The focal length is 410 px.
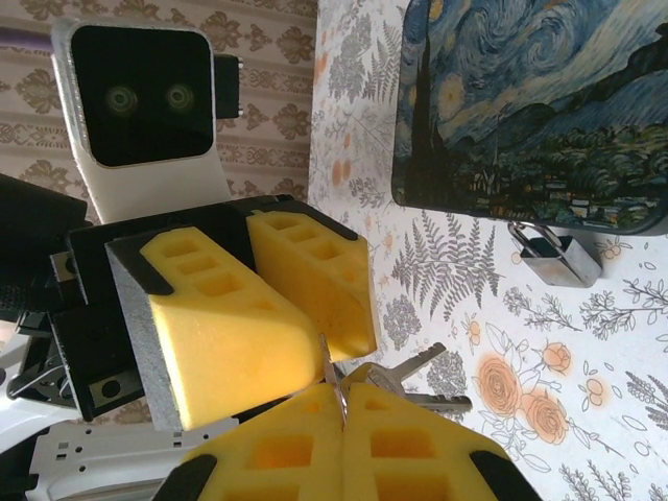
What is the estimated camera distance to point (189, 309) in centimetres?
8.9

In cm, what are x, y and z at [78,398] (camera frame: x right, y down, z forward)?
(-8.7, 5.0, 13.5)

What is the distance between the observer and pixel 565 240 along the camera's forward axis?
202 mm

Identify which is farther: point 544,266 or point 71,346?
point 544,266

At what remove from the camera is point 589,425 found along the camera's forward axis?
0.216 m

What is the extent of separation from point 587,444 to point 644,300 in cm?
8.6

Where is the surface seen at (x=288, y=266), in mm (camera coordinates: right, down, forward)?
(-15, 5, 123)

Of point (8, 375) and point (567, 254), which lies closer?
point (567, 254)

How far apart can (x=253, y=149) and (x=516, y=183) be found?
66.0 cm

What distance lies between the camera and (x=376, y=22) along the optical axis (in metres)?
0.471

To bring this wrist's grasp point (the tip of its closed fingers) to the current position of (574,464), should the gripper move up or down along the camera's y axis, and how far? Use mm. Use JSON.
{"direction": "down", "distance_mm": 84}

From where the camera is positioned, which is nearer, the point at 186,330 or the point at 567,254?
the point at 186,330

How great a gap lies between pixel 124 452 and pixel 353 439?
0.444m

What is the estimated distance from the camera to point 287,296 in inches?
5.03

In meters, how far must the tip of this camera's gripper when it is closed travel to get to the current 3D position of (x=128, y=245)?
0.073

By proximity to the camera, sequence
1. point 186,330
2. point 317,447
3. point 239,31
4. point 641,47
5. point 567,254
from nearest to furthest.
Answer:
point 317,447, point 186,330, point 641,47, point 567,254, point 239,31

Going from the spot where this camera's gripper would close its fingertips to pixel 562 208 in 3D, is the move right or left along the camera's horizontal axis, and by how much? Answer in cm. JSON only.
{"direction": "right", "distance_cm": 7.9}

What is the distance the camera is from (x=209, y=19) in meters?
0.708

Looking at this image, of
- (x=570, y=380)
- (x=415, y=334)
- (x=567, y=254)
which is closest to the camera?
(x=567, y=254)

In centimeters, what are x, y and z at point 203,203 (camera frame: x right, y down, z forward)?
(-5.3, -1.9, 16.1)

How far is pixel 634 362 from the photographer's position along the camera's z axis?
195 mm

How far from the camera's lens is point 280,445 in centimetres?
7.1

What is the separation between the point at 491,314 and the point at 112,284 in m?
0.243

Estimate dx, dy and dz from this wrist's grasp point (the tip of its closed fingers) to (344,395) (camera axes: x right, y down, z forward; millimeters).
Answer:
(0, -6, -10)

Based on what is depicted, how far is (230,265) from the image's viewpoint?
107 millimetres

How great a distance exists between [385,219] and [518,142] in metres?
0.281

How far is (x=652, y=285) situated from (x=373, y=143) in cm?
33.9
